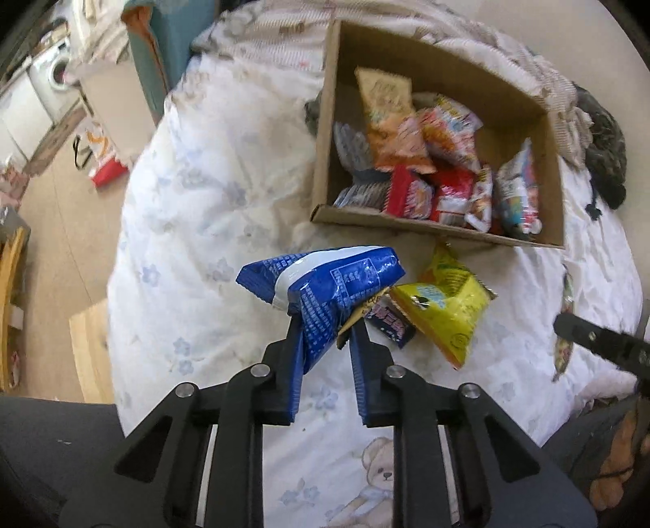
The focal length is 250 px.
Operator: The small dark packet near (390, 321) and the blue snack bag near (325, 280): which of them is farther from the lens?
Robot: small dark packet
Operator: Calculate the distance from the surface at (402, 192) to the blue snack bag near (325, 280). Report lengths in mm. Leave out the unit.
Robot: 115
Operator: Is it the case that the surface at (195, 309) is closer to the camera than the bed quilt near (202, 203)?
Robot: Yes.
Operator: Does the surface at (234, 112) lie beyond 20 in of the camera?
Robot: No.
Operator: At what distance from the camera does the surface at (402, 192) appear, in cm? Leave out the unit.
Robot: 18.6
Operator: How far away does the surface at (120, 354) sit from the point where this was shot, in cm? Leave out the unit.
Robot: 16.0
